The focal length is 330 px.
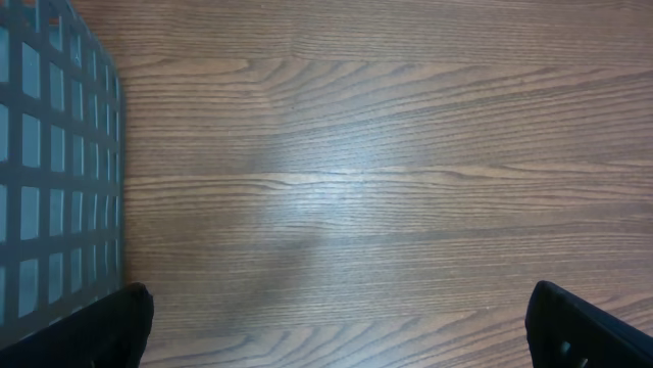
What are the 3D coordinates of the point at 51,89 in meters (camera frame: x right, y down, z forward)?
(-0.162, -0.056, 0.192)

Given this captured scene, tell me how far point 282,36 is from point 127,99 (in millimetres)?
172

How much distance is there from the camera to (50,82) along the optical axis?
0.191 m

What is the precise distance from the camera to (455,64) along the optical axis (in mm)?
387

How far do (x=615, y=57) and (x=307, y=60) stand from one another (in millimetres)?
396

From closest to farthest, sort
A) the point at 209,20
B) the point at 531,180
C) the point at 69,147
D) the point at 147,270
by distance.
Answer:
the point at 69,147 → the point at 147,270 → the point at 209,20 → the point at 531,180

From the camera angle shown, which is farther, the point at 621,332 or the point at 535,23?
the point at 535,23

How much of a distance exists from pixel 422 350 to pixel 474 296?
0.083 metres

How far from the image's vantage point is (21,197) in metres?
0.165

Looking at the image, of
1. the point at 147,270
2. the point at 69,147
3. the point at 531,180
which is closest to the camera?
the point at 69,147

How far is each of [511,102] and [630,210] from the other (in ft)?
0.667

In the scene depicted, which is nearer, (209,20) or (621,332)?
(621,332)

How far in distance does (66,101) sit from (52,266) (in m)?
0.103

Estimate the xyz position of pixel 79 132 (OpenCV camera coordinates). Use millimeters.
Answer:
(-173, -36, 227)

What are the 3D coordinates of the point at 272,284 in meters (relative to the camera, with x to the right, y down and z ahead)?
(-0.057, 0.102, 0.340)

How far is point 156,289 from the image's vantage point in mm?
323

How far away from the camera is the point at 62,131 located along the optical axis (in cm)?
20.5

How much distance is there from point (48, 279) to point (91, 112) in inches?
4.93

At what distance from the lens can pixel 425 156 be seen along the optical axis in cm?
37.3

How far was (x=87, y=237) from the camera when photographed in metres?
0.238

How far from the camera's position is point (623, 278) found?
15.76 inches

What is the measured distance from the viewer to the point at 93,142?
250 millimetres

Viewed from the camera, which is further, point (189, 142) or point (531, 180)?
point (531, 180)
